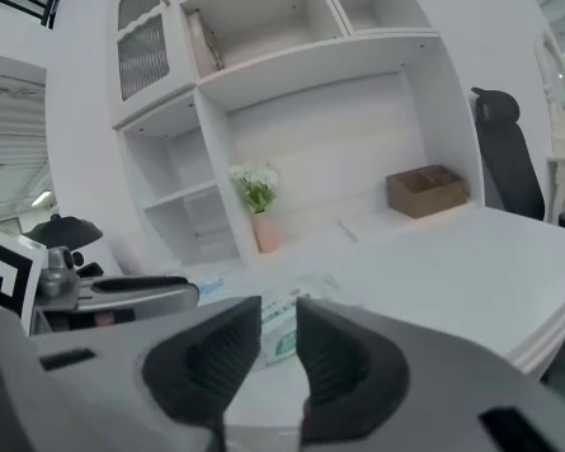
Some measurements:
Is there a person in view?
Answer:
no
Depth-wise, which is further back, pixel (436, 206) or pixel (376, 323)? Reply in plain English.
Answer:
The more distant is pixel (436, 206).
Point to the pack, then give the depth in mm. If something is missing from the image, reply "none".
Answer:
(279, 335), 219 mm
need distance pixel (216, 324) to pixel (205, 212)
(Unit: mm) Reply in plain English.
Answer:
Around 683 mm.
